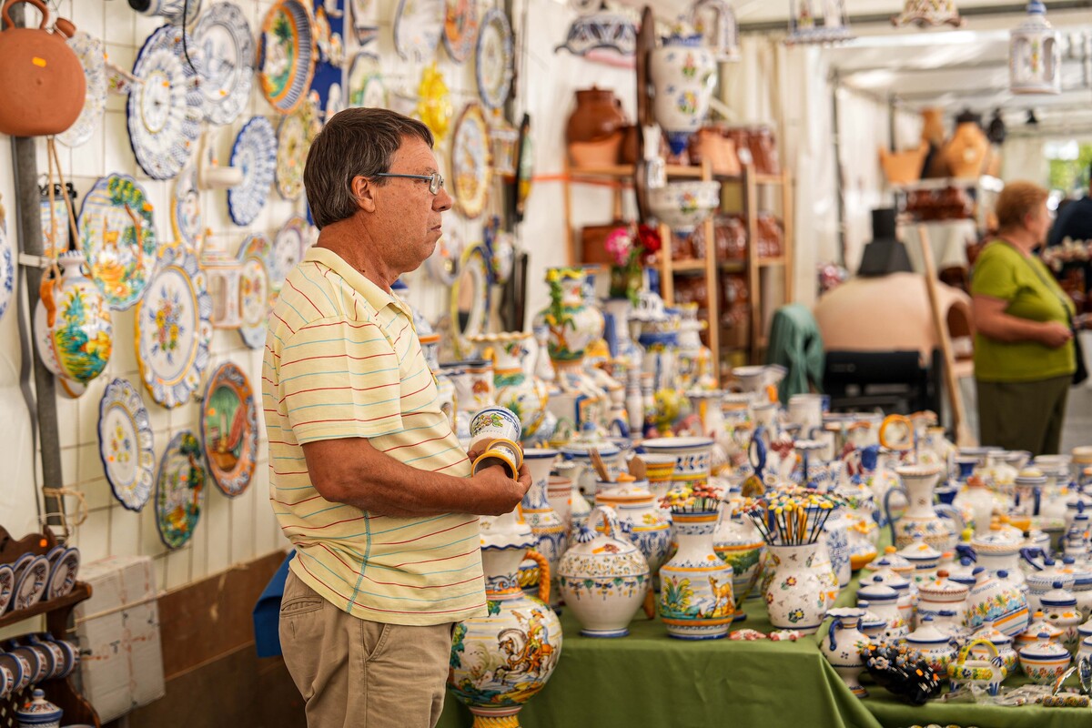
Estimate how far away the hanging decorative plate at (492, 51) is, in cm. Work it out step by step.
Edges: (495, 8), (494, 108)
Actual size ≈ 40.0 cm
Size in the image = √((495 − 494)² + (108 − 8)²) = 100 px
Focal length ≈ 1230 px
Distance from the camera = focal length × actual size ÷ size in the image = 1230 × 40.0 ÷ 100 = 492.0 cm
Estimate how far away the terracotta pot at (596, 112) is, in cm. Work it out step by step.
Edges: (566, 123), (628, 123)
Actual size ≈ 27.8 cm
Size in the image = 628 − 566 = 62 px
Distance from the camera = focal length × actual size ÷ size in the image = 1230 × 27.8 ÷ 62 = 551.5 cm
